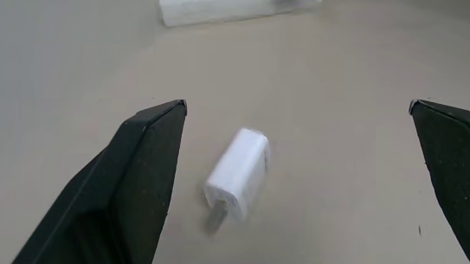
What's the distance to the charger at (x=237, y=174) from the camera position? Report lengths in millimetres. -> 195 millimetres.
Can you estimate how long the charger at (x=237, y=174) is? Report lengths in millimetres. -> 68 millimetres.
